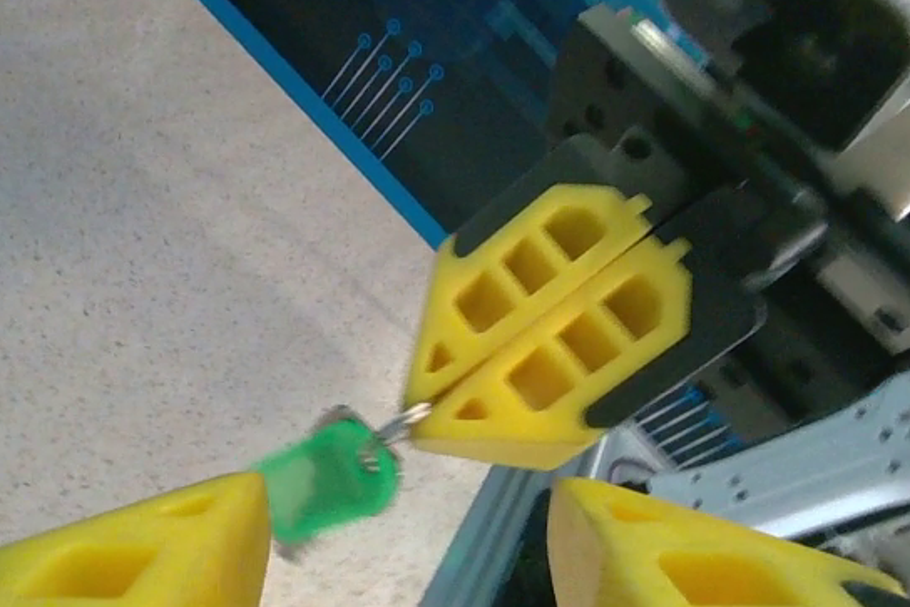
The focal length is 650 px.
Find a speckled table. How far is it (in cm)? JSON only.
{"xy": [64, 173], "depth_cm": 51.8}
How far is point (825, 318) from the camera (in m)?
0.14
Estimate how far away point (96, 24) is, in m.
0.65
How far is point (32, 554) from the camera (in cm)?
6.8
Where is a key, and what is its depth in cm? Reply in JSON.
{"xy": [332, 477], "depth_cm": 14.2}
